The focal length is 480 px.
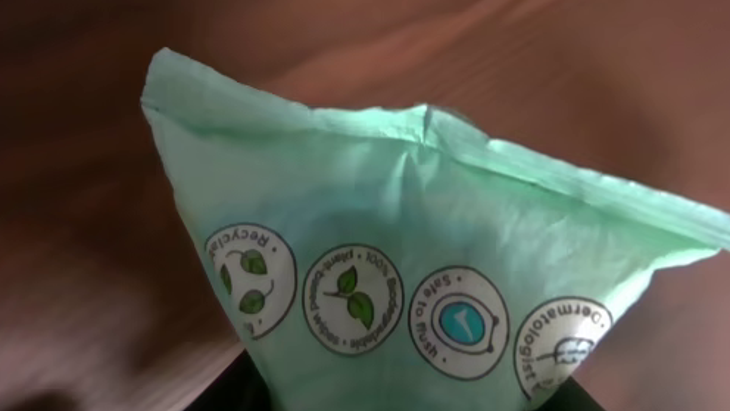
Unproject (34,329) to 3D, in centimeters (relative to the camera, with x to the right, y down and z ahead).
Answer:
(-8.2, 3.1, 12.8)

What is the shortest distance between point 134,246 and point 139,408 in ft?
0.148

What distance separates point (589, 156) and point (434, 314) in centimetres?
20.5

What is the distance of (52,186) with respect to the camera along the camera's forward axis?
12.8 cm

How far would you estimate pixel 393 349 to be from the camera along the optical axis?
7.2cm

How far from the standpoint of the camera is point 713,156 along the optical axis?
1.053 feet

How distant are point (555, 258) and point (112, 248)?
0.386ft

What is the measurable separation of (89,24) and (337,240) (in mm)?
103

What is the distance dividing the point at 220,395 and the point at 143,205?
0.085m

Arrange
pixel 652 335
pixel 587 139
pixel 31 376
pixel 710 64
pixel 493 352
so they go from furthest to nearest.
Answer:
pixel 710 64, pixel 652 335, pixel 587 139, pixel 31 376, pixel 493 352

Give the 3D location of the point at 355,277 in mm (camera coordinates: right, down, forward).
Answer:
(-1, 11, 74)

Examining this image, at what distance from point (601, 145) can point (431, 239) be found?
212 millimetres

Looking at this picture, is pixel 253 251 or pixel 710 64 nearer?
pixel 253 251

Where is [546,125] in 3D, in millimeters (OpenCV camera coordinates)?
(88, -38, 222)

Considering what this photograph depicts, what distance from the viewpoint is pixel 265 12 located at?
0.503 feet

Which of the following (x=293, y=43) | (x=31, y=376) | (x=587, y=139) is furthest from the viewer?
(x=587, y=139)

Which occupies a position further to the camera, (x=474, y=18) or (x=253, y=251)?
(x=474, y=18)

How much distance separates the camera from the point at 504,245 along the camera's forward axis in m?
0.071

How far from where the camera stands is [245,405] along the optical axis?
6.7cm

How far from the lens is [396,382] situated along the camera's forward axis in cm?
7.1

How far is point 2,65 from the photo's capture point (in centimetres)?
12.2

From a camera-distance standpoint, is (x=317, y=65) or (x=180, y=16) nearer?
(x=180, y=16)

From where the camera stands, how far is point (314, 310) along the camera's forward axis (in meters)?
0.073
